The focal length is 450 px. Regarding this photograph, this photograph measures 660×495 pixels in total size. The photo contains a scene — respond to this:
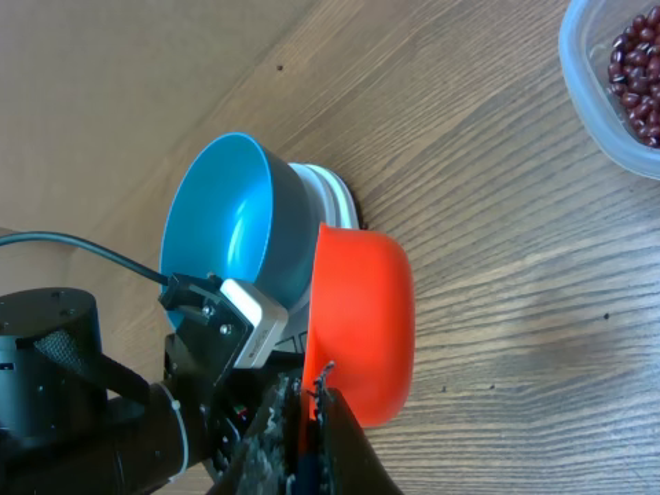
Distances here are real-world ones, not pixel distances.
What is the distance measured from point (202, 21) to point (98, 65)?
0.496 ft

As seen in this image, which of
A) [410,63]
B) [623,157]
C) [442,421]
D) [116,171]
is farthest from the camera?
[116,171]

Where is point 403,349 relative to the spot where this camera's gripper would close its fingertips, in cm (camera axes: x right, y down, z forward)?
(2.2, -0.9, 1.8)

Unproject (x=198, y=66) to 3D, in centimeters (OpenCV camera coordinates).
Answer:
(-17.0, -23.4, 56.9)

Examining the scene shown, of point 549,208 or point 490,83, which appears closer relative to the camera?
point 549,208

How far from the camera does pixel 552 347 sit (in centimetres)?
25.5

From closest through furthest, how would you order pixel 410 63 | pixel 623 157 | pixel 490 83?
pixel 623 157 → pixel 490 83 → pixel 410 63

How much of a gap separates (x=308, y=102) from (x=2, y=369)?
36.9 cm

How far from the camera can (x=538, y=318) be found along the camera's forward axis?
0.865ft

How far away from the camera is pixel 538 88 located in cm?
29.4

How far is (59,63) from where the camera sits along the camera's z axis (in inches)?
21.21

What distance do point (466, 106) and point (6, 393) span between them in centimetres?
32.6

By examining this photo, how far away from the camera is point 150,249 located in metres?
0.678

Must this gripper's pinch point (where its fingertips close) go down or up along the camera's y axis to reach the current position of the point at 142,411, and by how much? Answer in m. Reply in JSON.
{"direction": "down", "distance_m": 0.057}

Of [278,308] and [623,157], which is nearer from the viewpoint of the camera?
[623,157]

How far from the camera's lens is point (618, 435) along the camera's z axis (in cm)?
22.6

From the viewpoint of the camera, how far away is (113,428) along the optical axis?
0.758ft

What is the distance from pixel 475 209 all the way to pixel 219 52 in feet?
1.340

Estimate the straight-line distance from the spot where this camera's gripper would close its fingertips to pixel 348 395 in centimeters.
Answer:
1.5

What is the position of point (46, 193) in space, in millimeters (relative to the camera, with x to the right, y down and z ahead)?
(-505, -97, 774)

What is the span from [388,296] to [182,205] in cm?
33.6

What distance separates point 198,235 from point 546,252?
29.6 centimetres

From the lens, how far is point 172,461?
0.818ft

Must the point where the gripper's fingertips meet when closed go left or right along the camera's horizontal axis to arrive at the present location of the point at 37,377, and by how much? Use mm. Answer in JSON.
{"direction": "left", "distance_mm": 126}

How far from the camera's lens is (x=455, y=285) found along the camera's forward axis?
305 mm

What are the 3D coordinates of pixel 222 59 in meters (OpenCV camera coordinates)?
(-0.138, -0.240, 0.565)

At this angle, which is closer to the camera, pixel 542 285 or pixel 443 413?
pixel 542 285
